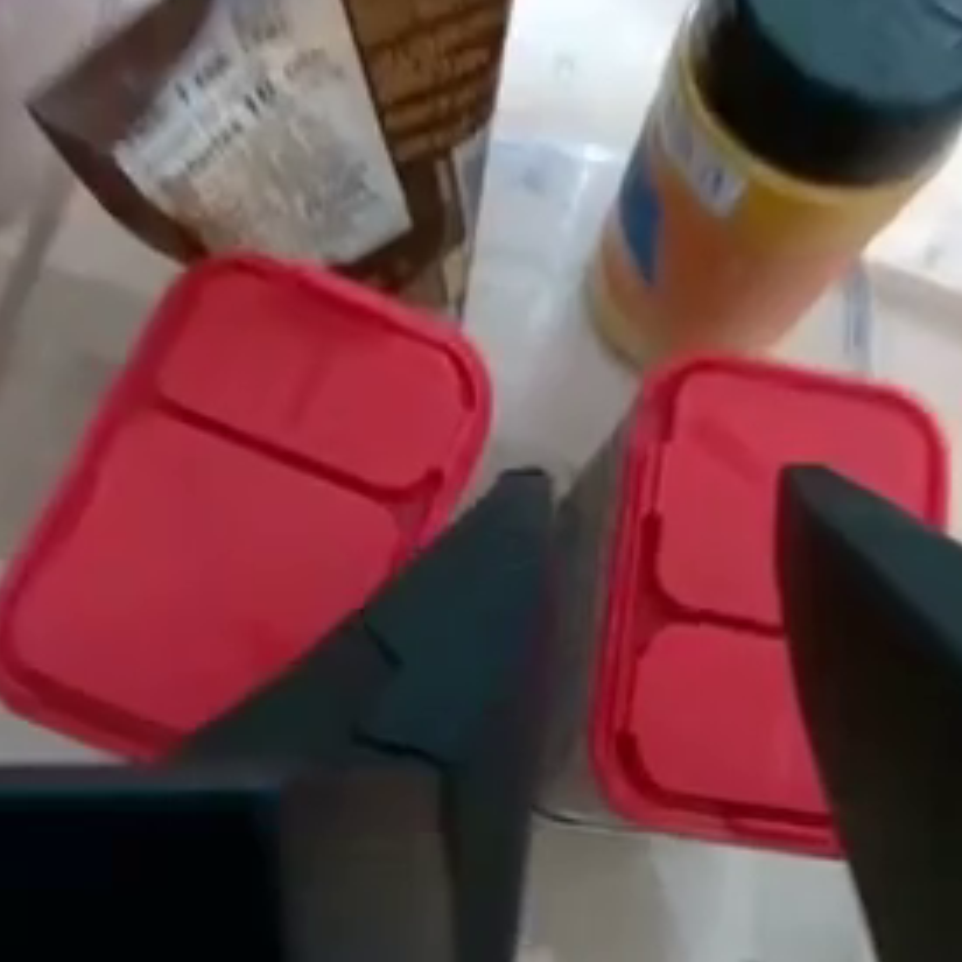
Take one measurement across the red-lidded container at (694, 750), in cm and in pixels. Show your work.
Real size ≈ 6.4 cm
Edges: (694, 834), (787, 367)
Size in pixels = √((787 − 694)² + (834 − 367)²) = 476 px
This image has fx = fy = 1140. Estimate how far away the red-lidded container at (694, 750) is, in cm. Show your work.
Distance from the camera = focal length × real size / size in pixels = 1140 × 6.4 / 476 = 15.3 cm
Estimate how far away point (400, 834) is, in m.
0.050
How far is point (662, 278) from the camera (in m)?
0.212
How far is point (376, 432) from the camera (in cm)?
15.0
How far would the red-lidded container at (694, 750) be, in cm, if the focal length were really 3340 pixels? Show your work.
Distance from the camera = focal length × real size / size in pixels = 3340 × 6.4 / 476 = 44.9 cm
